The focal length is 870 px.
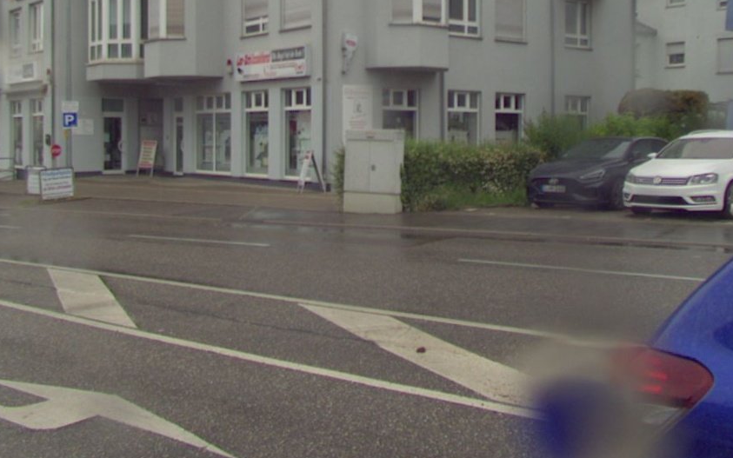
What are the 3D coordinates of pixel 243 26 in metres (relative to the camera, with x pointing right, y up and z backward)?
(-3.58, 5.73, -24.76)

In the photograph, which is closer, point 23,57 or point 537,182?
point 537,182

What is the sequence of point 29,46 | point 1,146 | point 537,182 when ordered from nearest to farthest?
point 537,182, point 29,46, point 1,146

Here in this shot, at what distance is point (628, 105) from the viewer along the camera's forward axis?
26.5 metres

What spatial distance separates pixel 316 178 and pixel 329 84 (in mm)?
2418

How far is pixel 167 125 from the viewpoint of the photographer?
28513 mm

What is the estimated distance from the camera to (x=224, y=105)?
2590cm

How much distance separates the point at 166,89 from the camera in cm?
2840

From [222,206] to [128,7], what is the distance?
10414 mm

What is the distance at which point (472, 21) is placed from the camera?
25.5 m

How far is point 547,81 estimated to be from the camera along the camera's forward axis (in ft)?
89.4

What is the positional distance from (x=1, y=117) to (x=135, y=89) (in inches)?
254

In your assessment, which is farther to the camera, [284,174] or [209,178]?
[209,178]

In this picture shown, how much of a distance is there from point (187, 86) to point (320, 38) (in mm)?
6887

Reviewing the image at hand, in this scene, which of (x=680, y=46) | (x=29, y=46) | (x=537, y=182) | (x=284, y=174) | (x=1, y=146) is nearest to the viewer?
(x=537, y=182)

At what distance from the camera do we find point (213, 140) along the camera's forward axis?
87.2 ft

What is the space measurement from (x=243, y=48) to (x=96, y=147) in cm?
719

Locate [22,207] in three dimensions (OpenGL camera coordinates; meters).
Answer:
(-8.70, 0.53, -21.54)

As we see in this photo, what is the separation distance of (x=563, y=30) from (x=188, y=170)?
1281cm

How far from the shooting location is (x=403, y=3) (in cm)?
2187

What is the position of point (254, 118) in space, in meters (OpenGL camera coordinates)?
(-3.33, 3.19, -25.43)

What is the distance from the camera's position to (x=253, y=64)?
78.9ft

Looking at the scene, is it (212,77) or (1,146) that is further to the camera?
(1,146)
